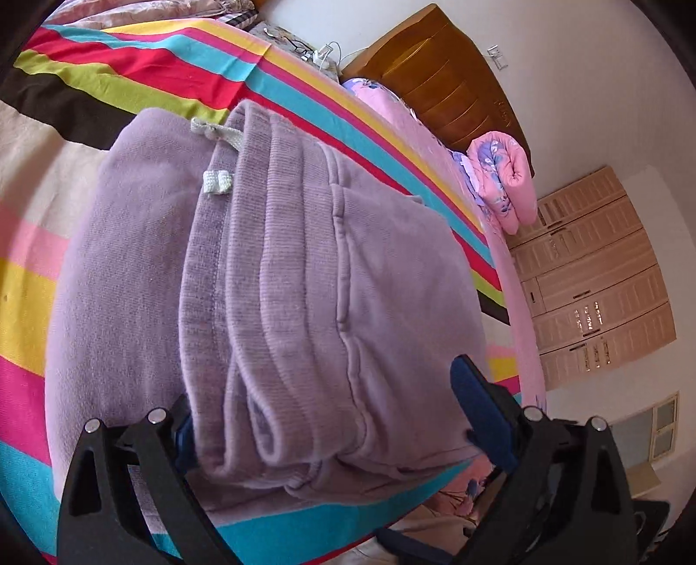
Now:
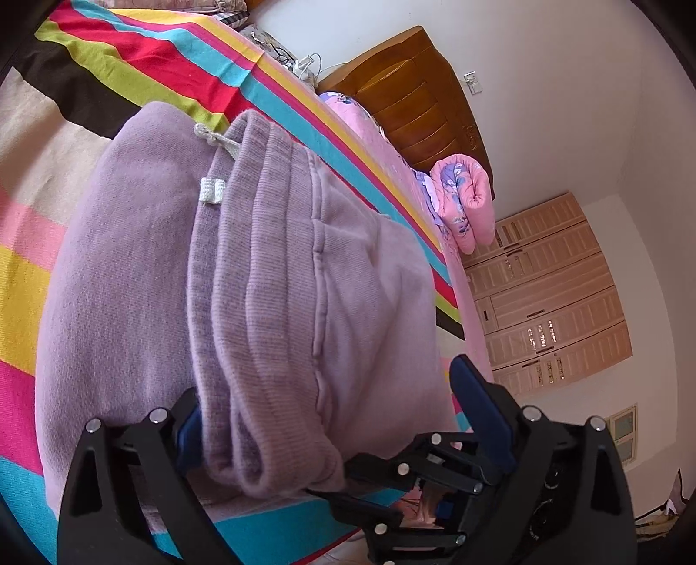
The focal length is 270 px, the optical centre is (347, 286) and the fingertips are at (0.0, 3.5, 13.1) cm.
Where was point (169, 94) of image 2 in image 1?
[169, 99]
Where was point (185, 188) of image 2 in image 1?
[181, 187]
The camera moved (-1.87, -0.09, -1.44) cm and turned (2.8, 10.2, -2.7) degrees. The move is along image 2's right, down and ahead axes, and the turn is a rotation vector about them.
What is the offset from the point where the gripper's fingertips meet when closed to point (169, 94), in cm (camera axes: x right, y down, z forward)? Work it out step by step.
Same point in image 1: (169, 99)
Lens distortion: large, but it has little effect on this depth
Corrected for the turn = (169, 99) rotated by (-2.8, -10.2, 2.7) degrees = (109, 83)
Disparity in x = 109 − 169 = -60 px
Pixels from centre = 109 − 347 = -238 px
Depth = (focal length × move right − pixels from centre × move ahead) / disparity = (270 × (-1.87) − (-238) × (-1.44)) / (-60) = (-504.9 − 342.72) / (-60) = -847.62 / (-60) = 14.1 cm
Right of the camera ≈ -14.5 cm
Down from the camera ≈ -15.7 cm
Offset = (right, down, depth) − fingertips = (-14.5, -15.7, 14.1) − (0.0, 3.5, 13.1) = (-14.5, -19.2, 1.0) cm
Between the fingers? no
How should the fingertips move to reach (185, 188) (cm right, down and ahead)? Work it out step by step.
Same point in image 1: (181, 187)
Lens distortion: too large to triangulate
Depth ≈ 11.3 cm
Right of the camera ≈ -8.3 cm
Down from the camera ≈ -5.0 cm
Offset = (right, down, depth) − fingertips = (-8.3, -5.0, 11.3) − (0.0, 3.5, 13.1) = (-8.3, -8.5, -1.8) cm
Between the fingers? no
